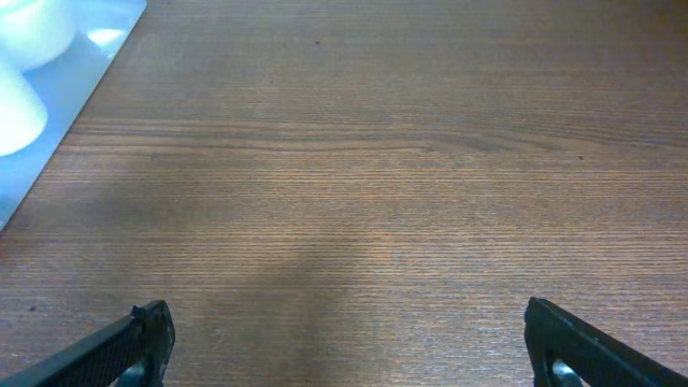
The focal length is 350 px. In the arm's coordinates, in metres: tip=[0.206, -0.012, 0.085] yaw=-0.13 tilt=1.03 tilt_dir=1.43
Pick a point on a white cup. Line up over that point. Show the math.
White cup: at (23, 108)
Going straight down, the gripper lands at: (336, 370)
Offset right in the picture ≈ -0.213 m
Offset up in the picture ≈ 0.152 m
Picture right, in the arm's axes = (cos(yaw), sin(yaw)) = (cos(-0.13), sin(-0.13)) = (0.992, -0.130)
Picture up, in the arm's axes = (-sin(yaw), cos(yaw)) = (0.130, 0.992)
Move = offset right * picture right + offset up * picture up = -0.213 * (0.992, -0.130) + 0.152 * (0.130, 0.992) = (-0.192, 0.178) m
New position = tip + move = (0.206, -0.012) + (-0.192, 0.178) = (0.014, 0.166) m
Length of the move = sqrt((-0.192)^2 + 0.178^2) = 0.262 m
Lined up already (within 0.02 m)? 0.262 >= 0.02, so no
